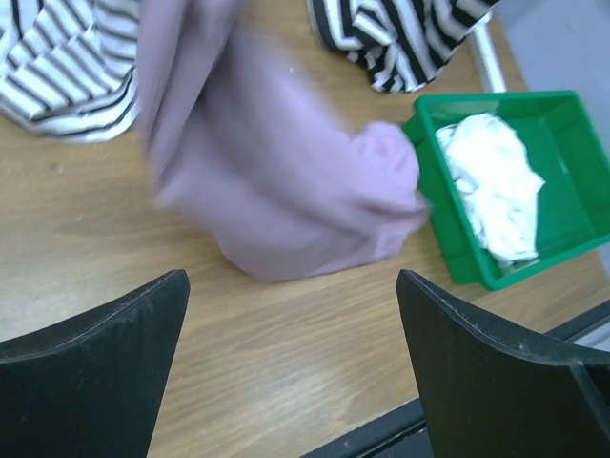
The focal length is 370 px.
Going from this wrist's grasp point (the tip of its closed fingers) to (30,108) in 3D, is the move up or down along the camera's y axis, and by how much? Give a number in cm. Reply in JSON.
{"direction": "up", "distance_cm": 11.9}

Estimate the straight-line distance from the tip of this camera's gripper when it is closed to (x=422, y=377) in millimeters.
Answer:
59

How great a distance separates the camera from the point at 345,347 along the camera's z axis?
387 mm

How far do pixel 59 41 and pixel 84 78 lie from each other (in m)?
0.03

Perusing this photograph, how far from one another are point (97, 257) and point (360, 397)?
0.28 metres

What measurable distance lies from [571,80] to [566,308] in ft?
1.32

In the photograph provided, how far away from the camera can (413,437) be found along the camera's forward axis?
0.39 m

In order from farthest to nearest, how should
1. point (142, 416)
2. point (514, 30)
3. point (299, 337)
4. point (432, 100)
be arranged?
point (514, 30) > point (432, 100) > point (299, 337) > point (142, 416)

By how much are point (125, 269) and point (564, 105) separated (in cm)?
71.0

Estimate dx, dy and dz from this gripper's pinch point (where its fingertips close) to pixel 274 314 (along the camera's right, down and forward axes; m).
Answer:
(-0.025, 0.060, 0.216)

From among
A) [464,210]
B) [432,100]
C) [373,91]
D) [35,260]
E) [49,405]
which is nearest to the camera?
[49,405]

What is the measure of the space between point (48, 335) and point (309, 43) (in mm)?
486

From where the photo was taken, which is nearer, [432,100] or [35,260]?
[35,260]

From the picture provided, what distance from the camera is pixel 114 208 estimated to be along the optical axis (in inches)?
13.05

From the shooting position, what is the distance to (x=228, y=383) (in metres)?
0.33

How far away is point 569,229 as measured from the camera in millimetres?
601

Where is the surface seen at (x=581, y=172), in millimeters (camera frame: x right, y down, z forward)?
(463, -103, 622)

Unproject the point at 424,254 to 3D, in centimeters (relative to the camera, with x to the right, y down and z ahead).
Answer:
(14.6, 2.6, 46.5)

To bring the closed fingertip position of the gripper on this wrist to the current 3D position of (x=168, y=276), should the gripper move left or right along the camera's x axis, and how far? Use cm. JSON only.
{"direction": "left", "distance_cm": 4.4}

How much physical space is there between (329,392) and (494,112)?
0.47m

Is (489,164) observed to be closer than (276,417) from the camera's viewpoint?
No

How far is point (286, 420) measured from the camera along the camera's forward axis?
34.3 cm

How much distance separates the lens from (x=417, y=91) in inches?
21.44

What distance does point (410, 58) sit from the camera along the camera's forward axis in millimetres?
531

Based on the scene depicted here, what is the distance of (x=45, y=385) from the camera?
70mm

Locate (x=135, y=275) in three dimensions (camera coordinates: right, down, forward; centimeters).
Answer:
(-15.0, 3.6, 32.4)
